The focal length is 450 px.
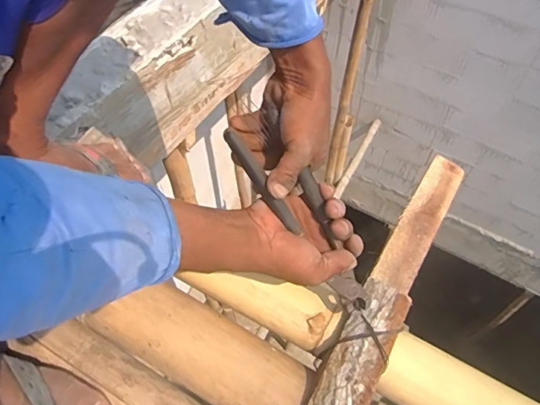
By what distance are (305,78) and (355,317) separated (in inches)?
9.79

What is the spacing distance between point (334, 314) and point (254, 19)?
31.3 cm

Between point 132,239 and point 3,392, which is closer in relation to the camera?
point 132,239

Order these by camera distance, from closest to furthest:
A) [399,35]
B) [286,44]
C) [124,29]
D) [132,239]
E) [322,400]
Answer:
1. [132,239]
2. [286,44]
3. [322,400]
4. [124,29]
5. [399,35]

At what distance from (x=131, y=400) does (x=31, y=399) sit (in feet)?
0.29

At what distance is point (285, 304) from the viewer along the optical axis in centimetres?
49.9

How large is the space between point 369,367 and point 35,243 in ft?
1.06

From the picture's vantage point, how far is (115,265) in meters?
0.30

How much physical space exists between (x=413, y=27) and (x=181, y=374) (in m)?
2.33

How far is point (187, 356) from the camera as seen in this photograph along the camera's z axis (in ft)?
1.53

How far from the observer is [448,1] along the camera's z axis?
6.897 ft

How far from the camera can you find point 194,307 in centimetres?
49.5

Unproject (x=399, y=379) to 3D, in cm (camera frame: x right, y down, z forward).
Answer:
(13.9, 19.0, 47.2)

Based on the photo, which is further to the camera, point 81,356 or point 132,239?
point 81,356

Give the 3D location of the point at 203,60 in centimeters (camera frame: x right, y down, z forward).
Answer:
(-13.6, -29.4, 93.1)

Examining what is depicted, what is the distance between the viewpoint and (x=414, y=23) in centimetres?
231.0

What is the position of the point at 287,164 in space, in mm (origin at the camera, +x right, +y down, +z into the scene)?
(16, -34, 399)

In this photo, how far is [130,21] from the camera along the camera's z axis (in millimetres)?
846

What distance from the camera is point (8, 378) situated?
41.2 cm

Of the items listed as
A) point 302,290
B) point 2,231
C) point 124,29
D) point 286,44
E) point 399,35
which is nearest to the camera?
point 2,231

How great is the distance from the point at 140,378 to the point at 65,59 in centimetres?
33.8

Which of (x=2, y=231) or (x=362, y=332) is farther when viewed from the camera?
(x=362, y=332)

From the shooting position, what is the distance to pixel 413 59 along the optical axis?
2490mm
